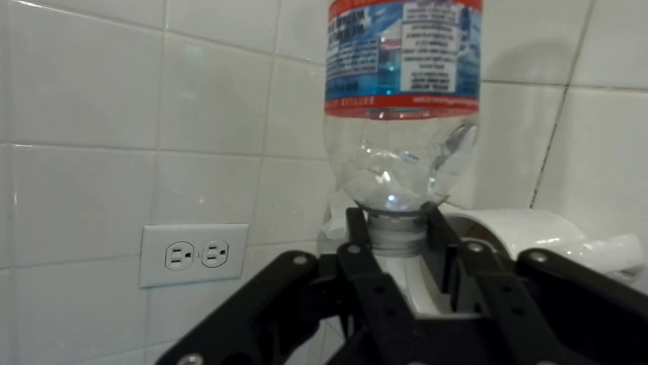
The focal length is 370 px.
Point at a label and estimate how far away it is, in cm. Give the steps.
Pixel: (403, 43)
Endpoints: (327, 59), (479, 59)
Span in pixels = 479 − 327 = 152 px
Physical span ≈ 5.9 cm
Distance = focal length × physical span ÷ span in pixels = 370 × 5.9 ÷ 152 = 14.4 cm
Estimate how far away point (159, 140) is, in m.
0.353
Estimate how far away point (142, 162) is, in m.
0.350
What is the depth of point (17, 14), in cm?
27.9
